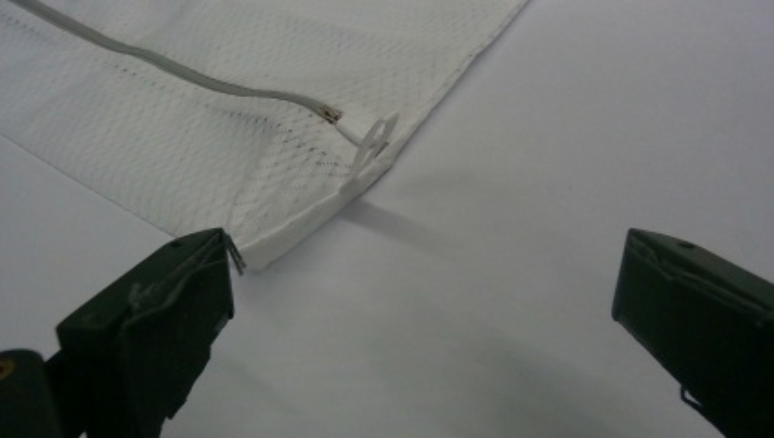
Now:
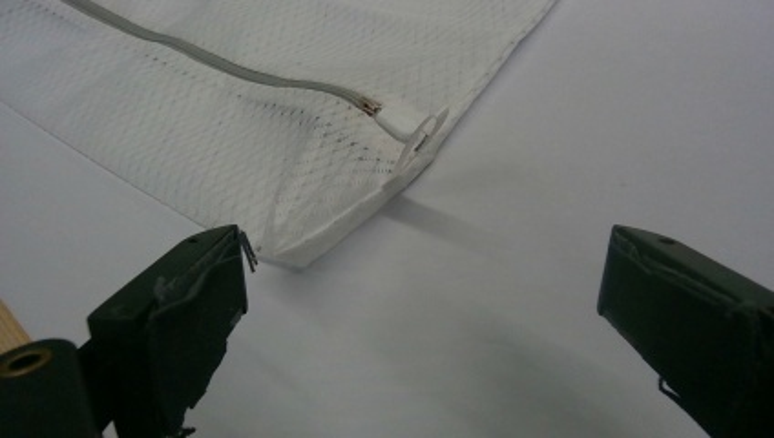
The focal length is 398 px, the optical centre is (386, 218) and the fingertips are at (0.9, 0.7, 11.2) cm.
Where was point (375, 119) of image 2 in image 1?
[335, 126]
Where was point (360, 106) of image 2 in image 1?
[321, 114]
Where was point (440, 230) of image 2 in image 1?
[401, 233]
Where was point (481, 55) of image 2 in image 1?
[441, 67]
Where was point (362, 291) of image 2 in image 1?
[324, 292]
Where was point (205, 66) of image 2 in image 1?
[174, 77]
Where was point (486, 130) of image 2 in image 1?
[444, 137]
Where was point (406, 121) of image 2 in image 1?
[364, 128]
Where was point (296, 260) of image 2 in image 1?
[252, 260]
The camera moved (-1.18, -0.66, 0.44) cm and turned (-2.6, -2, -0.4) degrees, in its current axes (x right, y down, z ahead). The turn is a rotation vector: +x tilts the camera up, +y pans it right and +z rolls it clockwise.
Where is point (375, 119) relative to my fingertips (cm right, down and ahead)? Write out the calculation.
Same point in image 1: (335, 126)
Lens distortion: small
With the camera's turn undone = (335, 126) rotated by (2.6, 2, 0.4) degrees = (349, 107)
Shift in x = 349 - 375 = -26 px
Pixels from centre = 349 - 386 = -37 px
Depth = (focal length * move right - pixels from centre * move ahead) / shift = (398 * (-1.18) - (-37) * 0.44) / (-26) = (-469.64 - (-16.28)) / (-26) = -453.36 / (-26) = 17.4 cm
Right of the camera = (x - centre x) * depth / focal length = (375 - 386) * 17.4 / 398 = -0.5 cm
Down from the camera = (y - centre y) * depth / focal length = (119 - 218) * 17.4 / 398 = -4.3 cm
From the fingertips = (right, down, depth) - fingertips = (-0.5, -4.3, 17.4) - (0.9, 0.7, 11.2) = (-1.4, -5.0, 6.2) cm
Would closing now pinch that exact spot? no
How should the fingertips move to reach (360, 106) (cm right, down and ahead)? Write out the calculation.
Same point in image 1: (321, 114)
Lens distortion: small
With the camera's turn undone = (321, 114) rotated by (2.6, 2, 0.4) degrees = (335, 95)
Shift in x = 335 - 360 = -25 px
Pixels from centre = 335 - 386 = -51 px
Depth = (focal length * move right - pixels from centre * move ahead) / shift = (398 * (-1.18) - (-51) * 0.44) / (-25) = (-469.64 - (-22.44)) / (-25) = -447.2 / (-25) = 17.9 cm
Right of the camera = (x - centre x) * depth / focal length = (360 - 386) * 17.9 / 398 = -1.2 cm
Down from the camera = (y - centre y) * depth / focal length = (106 - 218) * 17.9 / 398 = -5.0 cm
From the fingertips = (right, down, depth) - fingertips = (-1.2, -5.0, 17.9) - (0.9, 0.7, 11.2) = (-2.1, -5.7, 6.7) cm
Would closing now pinch that exact spot? no
